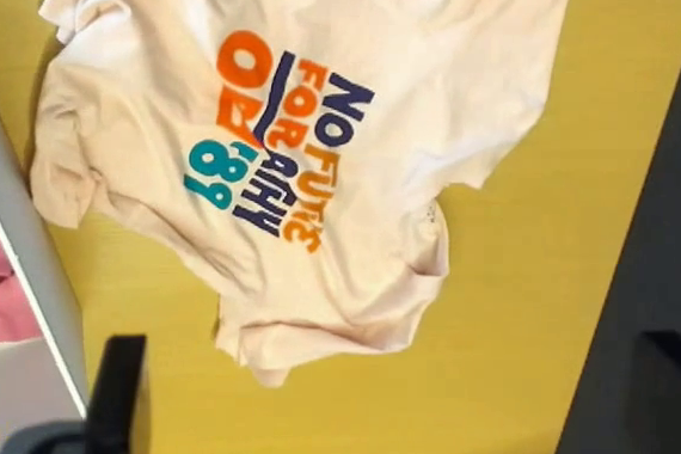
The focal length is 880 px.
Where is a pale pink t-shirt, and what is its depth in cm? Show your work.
Location: (296, 78)
Endpoints: (36, 132), (503, 155)
Apparent size = sqrt((503 - 36)^2 + (155 - 132)^2) = 468 px
Actual size ≈ 41.1 cm
Depth = focal length * actual size / apparent size = 880 * 41.1 / 468 = 77.3 cm
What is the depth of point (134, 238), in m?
0.806
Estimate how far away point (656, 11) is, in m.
0.745
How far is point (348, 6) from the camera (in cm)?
70.5
